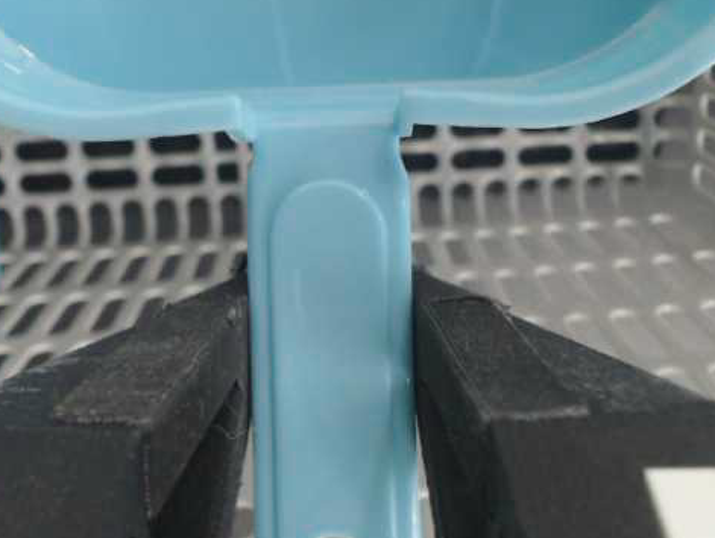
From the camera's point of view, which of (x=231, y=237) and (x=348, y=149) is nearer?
(x=348, y=149)

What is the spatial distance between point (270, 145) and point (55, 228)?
9.86 inches

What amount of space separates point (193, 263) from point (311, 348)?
224mm

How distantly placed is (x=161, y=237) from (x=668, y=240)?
0.638 ft

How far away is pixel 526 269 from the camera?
35.9cm

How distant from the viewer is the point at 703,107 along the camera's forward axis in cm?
38.4

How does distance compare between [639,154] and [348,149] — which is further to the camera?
[639,154]

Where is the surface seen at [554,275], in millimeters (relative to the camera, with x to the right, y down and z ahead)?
(72, 2, 354)

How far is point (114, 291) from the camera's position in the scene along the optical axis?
340mm

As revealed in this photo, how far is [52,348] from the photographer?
31.2cm

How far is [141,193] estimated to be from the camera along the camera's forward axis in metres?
0.37

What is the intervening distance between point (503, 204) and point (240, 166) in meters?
0.11

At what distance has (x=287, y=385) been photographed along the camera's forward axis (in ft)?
0.47

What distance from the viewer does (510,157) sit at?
0.39 meters

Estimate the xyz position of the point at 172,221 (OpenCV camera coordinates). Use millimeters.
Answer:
(-72, -19, 375)

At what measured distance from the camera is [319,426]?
142 millimetres

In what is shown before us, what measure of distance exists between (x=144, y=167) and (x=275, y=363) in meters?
0.24

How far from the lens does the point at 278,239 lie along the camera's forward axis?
14.1 cm

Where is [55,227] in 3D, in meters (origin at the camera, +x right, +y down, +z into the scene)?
(-0.116, -0.016, 0.370)

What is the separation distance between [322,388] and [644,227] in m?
0.27
